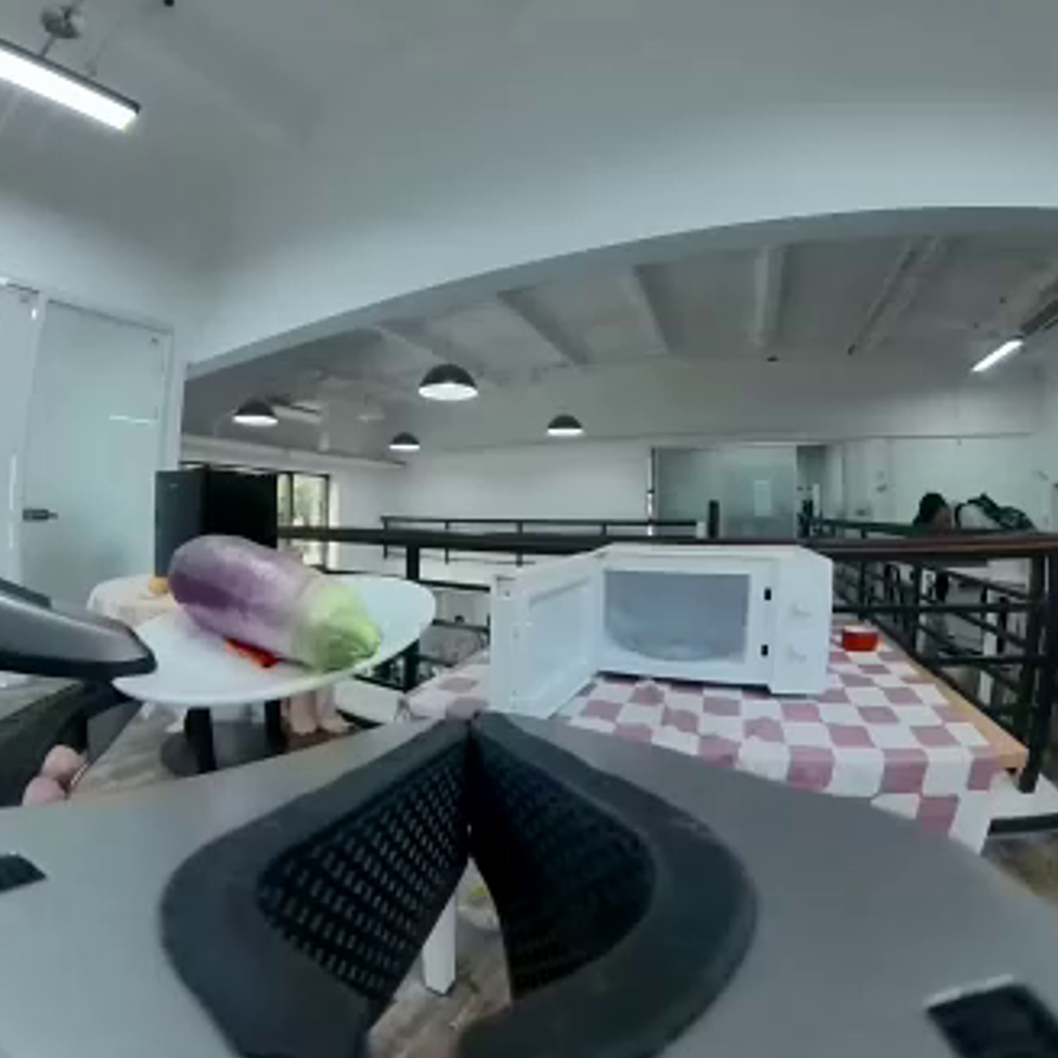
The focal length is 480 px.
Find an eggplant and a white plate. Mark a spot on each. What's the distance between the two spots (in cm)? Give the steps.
Eggplant: pixel (243, 588), depth ≈ 20.0 cm
White plate: pixel (201, 669), depth ≈ 19.2 cm
Difference across the image ≈ 4.2 cm
Depth difference = 20.0 - 19.2 = 0.8 cm
Straight-line distance = √(difference across the image² + depth difference²) = √(4.2² + 0.8²) = 4.3 cm
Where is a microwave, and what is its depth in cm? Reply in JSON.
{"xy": [653, 614], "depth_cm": 97.3}
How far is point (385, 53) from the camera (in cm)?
240.5
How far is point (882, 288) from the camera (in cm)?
396.0
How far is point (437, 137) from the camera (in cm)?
238.4
